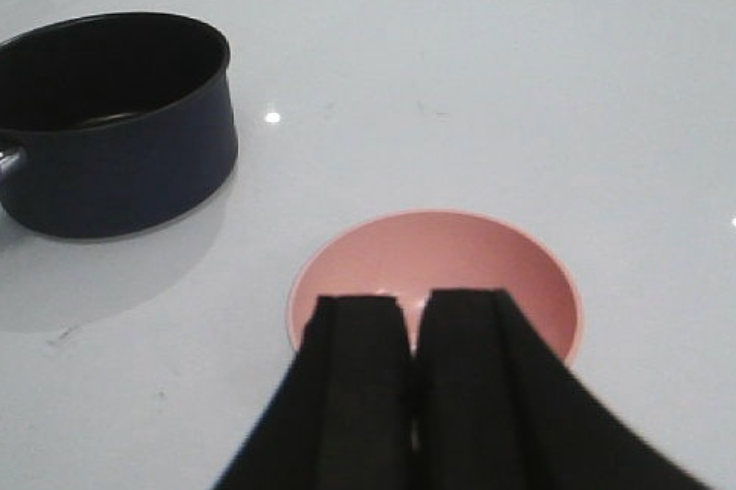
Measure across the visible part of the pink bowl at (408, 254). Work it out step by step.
True size ≈ 13.0 cm
Opposite edges: (300, 275), (574, 289)
Size in the image = √((574 − 300)² + (289 − 275)²) = 274 px
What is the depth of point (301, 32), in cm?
73.5
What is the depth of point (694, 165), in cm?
53.1
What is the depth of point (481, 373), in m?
0.095
